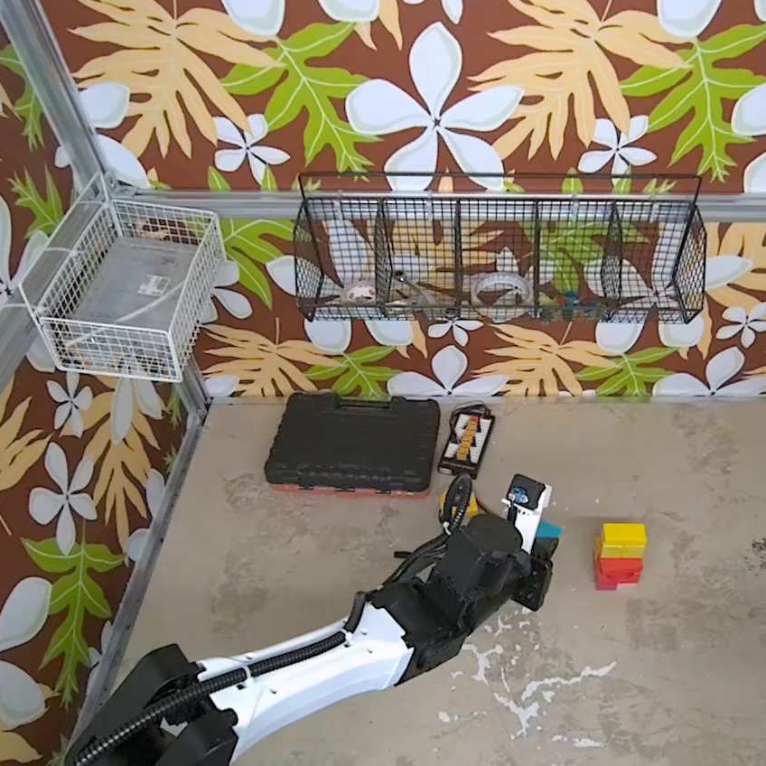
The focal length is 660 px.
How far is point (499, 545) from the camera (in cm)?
62.1
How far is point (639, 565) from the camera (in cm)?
95.3
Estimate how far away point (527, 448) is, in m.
1.17
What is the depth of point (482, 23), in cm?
78.1
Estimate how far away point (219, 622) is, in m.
0.96
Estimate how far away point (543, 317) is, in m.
0.95
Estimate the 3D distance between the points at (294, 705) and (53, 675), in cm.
54.7
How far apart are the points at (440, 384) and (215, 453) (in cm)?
42.1
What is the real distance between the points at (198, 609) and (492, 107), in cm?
80.6
